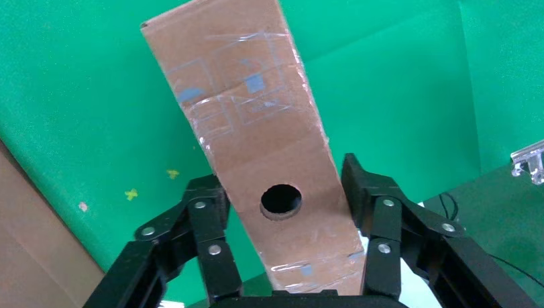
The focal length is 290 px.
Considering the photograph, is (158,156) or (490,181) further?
(490,181)

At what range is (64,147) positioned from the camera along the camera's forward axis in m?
0.339

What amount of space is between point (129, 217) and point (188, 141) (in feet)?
0.445

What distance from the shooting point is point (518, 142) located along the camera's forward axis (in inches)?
18.56

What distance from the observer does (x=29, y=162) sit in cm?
33.8

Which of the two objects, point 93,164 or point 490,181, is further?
point 490,181

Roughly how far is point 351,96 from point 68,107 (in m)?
0.341

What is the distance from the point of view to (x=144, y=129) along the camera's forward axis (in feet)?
1.147

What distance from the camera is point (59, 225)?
36.9 cm

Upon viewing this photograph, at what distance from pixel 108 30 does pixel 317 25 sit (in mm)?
229

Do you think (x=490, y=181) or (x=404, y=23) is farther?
(x=490, y=181)

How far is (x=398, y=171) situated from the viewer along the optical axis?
0.444 m

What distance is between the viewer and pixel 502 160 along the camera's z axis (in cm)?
48.1

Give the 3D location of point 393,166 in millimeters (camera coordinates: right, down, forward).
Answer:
(182, 18, 439)

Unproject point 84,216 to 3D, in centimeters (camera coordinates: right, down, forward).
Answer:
(-24.6, 8.2, 37.7)

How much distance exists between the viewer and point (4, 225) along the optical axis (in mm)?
306

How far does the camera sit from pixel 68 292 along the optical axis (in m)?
0.347

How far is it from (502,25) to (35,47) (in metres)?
0.562

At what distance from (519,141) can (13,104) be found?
69.9 centimetres

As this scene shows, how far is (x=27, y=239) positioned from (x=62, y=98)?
0.541 feet

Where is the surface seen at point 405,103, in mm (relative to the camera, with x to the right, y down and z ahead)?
(185, -70, 407)
